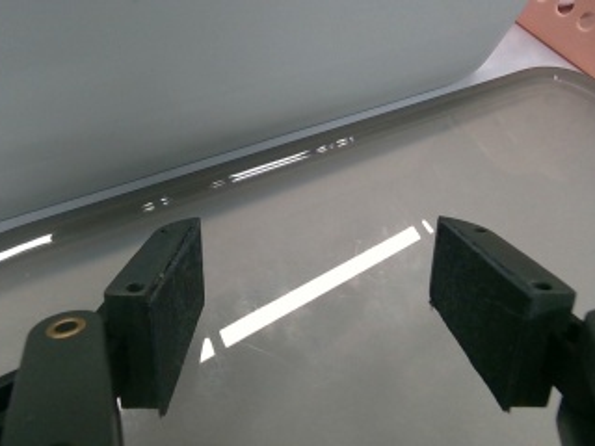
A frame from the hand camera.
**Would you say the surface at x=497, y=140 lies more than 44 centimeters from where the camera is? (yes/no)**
No

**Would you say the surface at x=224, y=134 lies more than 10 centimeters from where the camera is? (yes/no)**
Yes

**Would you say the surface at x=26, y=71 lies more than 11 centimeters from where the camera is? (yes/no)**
No

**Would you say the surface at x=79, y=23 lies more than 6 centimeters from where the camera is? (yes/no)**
Yes

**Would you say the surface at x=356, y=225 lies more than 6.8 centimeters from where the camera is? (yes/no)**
Yes

